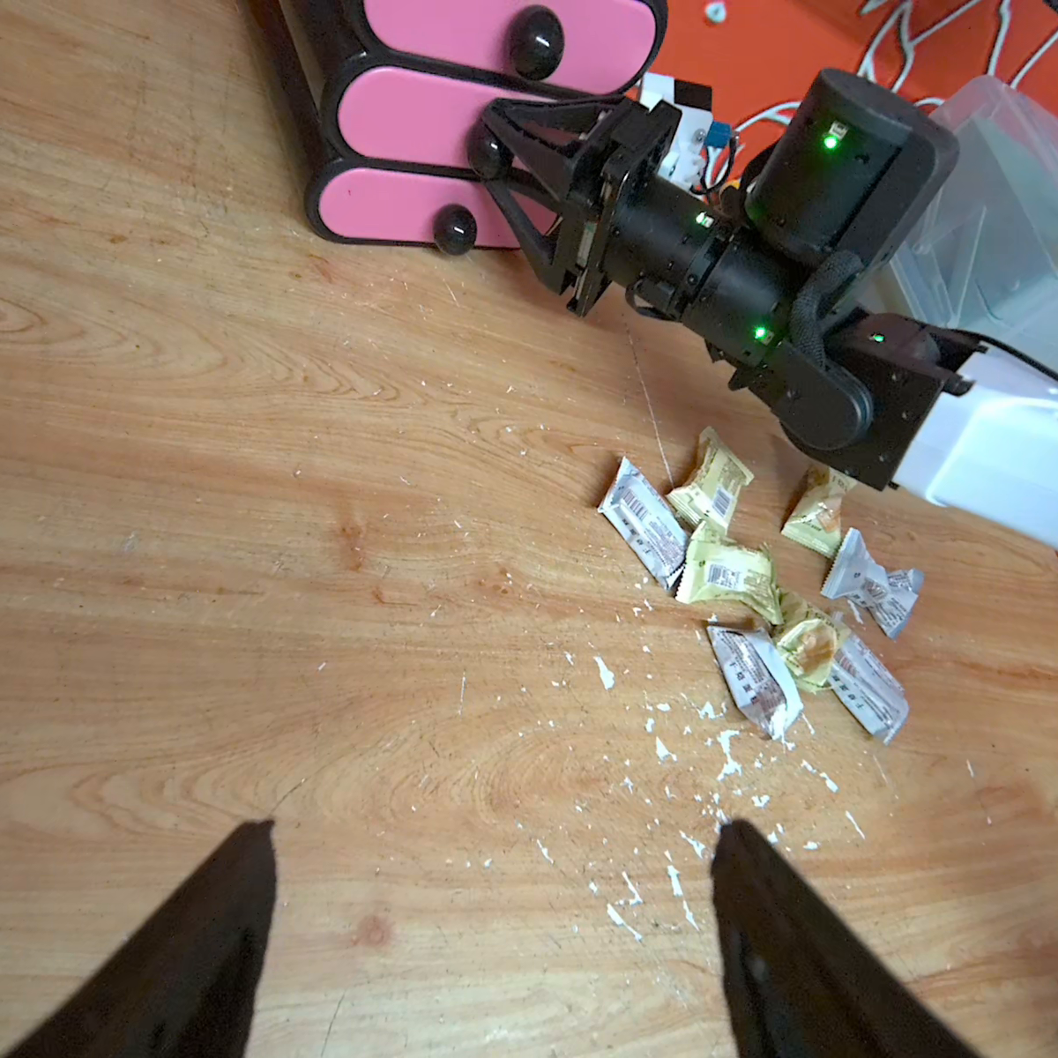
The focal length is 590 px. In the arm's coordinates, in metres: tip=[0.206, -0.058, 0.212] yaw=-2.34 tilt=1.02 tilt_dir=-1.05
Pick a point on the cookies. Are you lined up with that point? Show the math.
Cookies: at (728, 574)
Where the gripper would land if lowered straight down: (298, 846)
Offset right in the image ≈ 0.251 m
Offset up in the image ≈ 0.149 m
Image right, in the arm's axes = (cos(yaw), sin(yaw)) = (cos(-2.34), sin(-2.34)) = (-0.696, -0.718)
Image up, in the arm's axes = (-sin(yaw), cos(yaw)) = (0.718, -0.696)
Move = offset right * image right + offset up * image up = 0.251 * (-0.696, -0.718) + 0.149 * (0.718, -0.696) = (-0.068, -0.284) m
Goal = tip + move = (0.206, -0.058) + (-0.068, -0.284) = (0.138, -0.342) m
Distance to move = sqrt((-0.068)^2 + (-0.284)^2) = 0.292 m
Lined up (within 0.02 m)? 0.292 >= 0.02, so no
